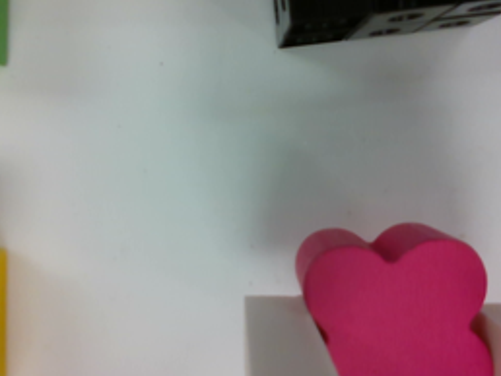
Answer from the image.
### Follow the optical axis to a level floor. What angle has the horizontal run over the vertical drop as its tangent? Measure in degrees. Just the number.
6

